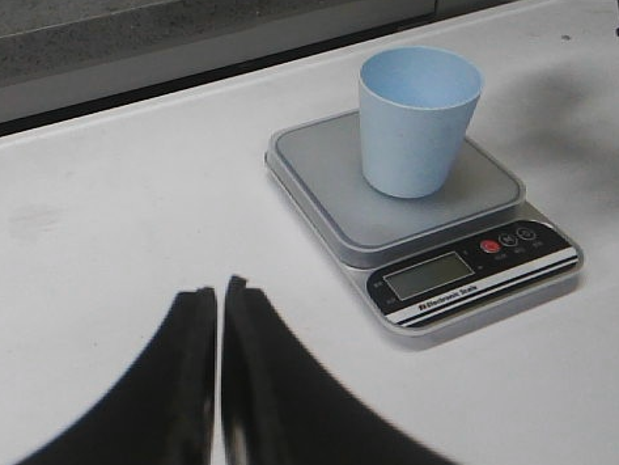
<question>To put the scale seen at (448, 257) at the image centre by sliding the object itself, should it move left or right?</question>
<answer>left</answer>
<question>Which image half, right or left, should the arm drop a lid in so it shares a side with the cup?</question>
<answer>right</answer>
